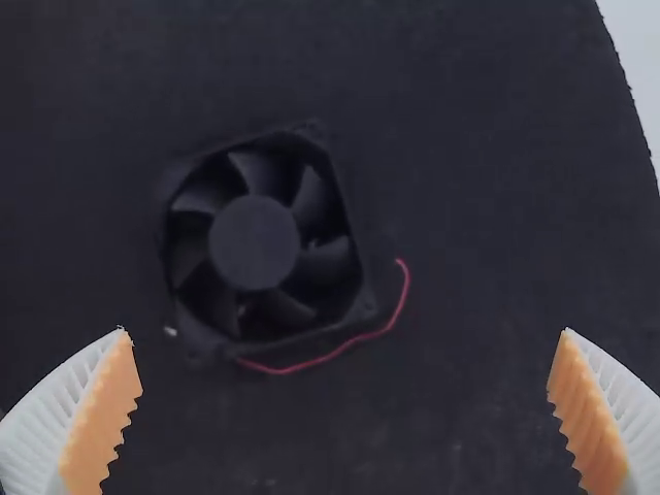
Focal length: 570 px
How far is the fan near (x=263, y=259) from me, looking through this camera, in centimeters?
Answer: around 25.8 centimeters
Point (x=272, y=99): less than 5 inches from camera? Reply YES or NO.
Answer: NO
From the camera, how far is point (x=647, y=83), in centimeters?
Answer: around 27.8 centimeters
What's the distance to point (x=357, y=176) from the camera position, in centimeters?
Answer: around 28.6 centimeters
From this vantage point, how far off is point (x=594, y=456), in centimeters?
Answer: around 10.0 centimeters
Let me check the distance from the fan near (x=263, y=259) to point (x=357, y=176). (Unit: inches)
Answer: around 2.6 inches
